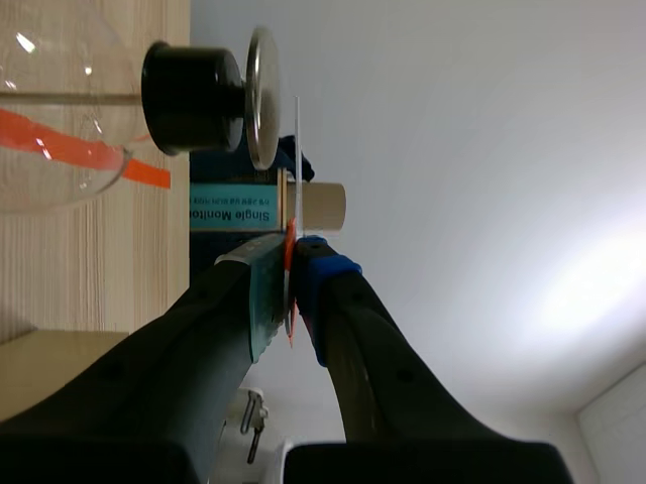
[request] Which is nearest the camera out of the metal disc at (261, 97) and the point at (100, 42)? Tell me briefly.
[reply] The nearer one is the metal disc at (261, 97).
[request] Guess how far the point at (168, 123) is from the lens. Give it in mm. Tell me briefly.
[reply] It's roughly 130mm from the lens.
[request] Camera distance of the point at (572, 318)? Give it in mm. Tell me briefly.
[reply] The camera is 1597mm from the point at (572, 318).
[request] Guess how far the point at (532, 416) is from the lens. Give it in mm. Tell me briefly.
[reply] Somewhere near 2378mm.
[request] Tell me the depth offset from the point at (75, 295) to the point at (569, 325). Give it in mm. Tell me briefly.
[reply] Depth difference is 1367mm.
